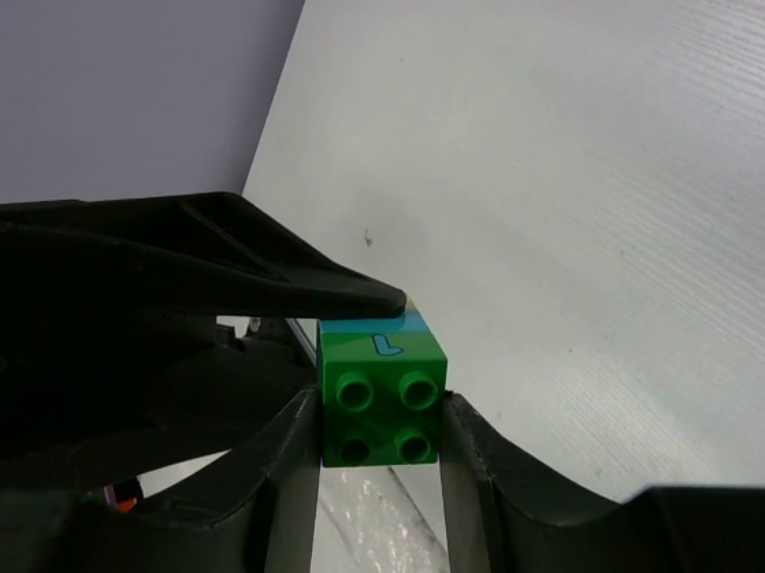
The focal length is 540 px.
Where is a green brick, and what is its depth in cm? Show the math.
Location: (383, 382)
Edge pixels: (382, 334), (385, 464)
Size in the image = sqrt((385 - 382)**2 + (464 - 334)**2) = 130 px
Actual size ~ 3.4 cm
Distance = focal length * actual size / size in the image = 540 * 3.4 / 130 = 14.1 cm
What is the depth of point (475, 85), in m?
0.41
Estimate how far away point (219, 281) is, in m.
0.15
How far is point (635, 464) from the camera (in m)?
0.31
